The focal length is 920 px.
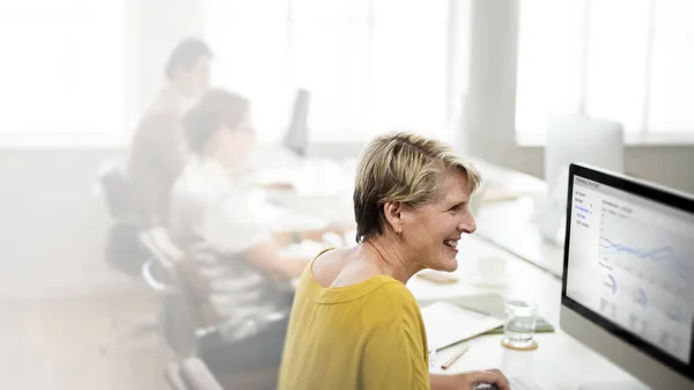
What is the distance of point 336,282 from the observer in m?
1.59

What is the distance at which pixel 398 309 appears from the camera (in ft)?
4.86

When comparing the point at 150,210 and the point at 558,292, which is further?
the point at 150,210

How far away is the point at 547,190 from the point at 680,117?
23.5 inches

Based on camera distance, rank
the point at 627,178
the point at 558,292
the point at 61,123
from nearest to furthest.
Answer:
the point at 627,178
the point at 558,292
the point at 61,123

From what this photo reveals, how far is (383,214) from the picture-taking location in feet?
5.38

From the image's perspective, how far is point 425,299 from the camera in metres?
2.50

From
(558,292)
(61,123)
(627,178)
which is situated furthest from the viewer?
(61,123)

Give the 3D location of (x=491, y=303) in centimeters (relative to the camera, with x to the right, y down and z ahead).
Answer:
(38, 29, 243)

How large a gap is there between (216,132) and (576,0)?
1360 millimetres

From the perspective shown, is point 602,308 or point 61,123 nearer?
point 602,308

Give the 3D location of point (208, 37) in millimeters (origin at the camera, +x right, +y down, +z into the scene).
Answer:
(-478, -544, 3166)

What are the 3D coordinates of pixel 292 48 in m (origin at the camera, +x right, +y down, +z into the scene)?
(-0.20, -0.52, 3.27)

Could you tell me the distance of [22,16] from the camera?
9.91 ft

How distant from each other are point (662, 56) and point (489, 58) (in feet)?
1.97

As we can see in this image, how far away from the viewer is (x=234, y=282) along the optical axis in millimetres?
3385

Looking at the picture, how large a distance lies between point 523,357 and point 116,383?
1.73 metres

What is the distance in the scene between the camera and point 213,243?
10.9 feet

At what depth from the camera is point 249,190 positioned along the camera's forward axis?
133 inches

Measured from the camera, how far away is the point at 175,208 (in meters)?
3.30

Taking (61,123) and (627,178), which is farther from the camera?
(61,123)

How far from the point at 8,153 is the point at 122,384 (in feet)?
2.94

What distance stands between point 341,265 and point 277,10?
70.1 inches
